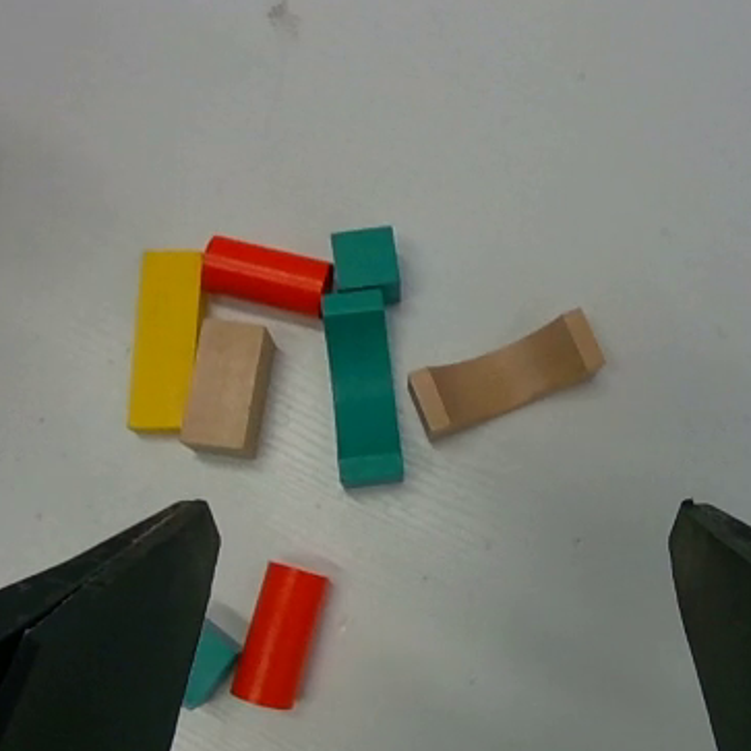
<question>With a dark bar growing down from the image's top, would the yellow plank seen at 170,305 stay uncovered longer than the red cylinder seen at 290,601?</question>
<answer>no</answer>
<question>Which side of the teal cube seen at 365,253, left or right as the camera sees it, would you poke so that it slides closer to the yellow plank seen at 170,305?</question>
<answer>right</answer>
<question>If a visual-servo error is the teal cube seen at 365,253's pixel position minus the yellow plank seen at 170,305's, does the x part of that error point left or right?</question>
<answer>right</answer>
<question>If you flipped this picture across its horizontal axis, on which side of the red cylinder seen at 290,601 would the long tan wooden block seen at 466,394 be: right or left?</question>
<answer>right</answer>
